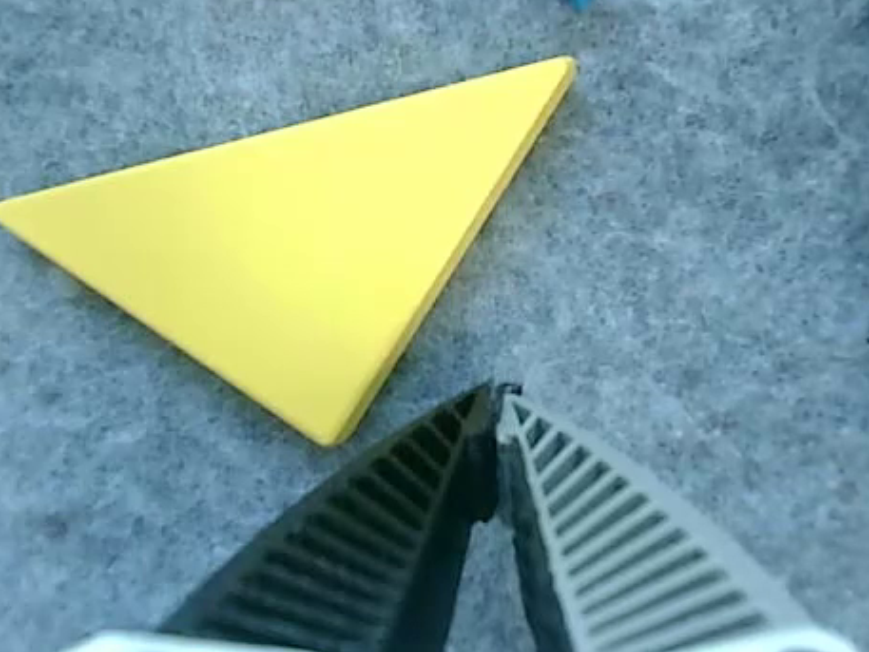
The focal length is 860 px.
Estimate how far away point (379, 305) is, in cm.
12.2
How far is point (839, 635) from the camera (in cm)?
12.2
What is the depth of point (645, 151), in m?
0.129
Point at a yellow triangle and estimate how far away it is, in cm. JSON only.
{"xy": [301, 251], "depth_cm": 12.5}
